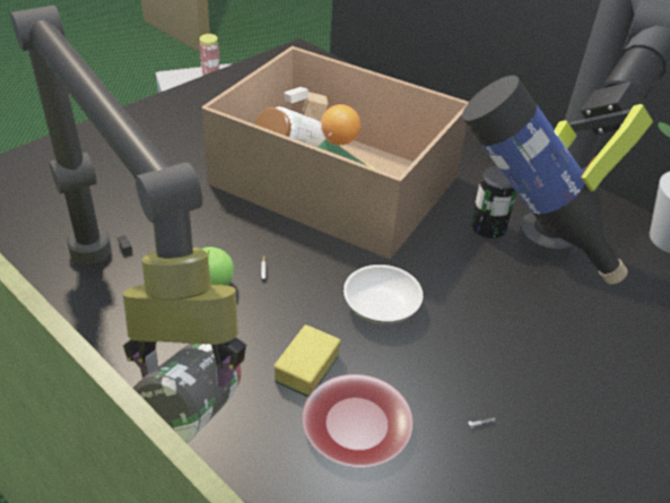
Need to know if the plate located at (357, 421) is further from the camera than the spot at (185, 206).
yep
Nearer to camera: the block located at (315, 106), or the sponge located at (306, 361)?
the sponge
Can you tell how far the spot at (28, 335) is from the camera? Round it. Don't use digits.
eighty-three centimetres
is the spot at (236, 239) more distant from the lens than the spot at (118, 460)
yep
How far away does the spot at (328, 393) sit from the point where this was shot? Round it. Don't use digits.
one hundred five centimetres
how far away is the bottle located at (541, 170) from the camera in this shot
Round it. Don't use digits.
eighty-four centimetres
How far does the camera sit from the spot at (524, 487)? Round it. Don't use digits.
ninety-six centimetres
